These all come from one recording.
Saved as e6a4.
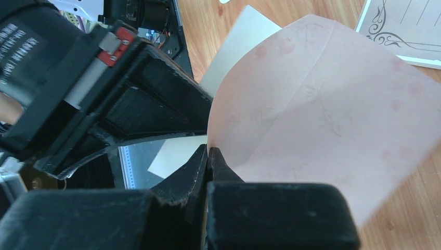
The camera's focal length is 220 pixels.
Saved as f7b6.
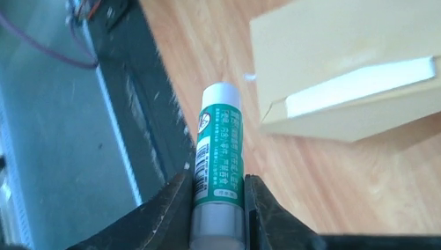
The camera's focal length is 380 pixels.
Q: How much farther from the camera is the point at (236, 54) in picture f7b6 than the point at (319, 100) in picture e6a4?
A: 26.3 cm
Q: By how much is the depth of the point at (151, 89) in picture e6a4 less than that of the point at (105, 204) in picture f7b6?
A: 42.0 cm
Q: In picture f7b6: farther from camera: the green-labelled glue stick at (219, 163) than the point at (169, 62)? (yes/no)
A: No
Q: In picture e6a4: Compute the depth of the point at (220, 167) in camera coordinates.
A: 10.3 cm
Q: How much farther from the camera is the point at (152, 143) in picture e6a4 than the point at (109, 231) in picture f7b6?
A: 54.1 cm
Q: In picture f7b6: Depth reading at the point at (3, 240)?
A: 82.2 cm
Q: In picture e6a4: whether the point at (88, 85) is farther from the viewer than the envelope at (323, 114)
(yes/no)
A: No
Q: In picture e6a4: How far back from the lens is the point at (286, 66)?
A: 14.0 cm
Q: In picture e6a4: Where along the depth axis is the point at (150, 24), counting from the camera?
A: 47.8 cm
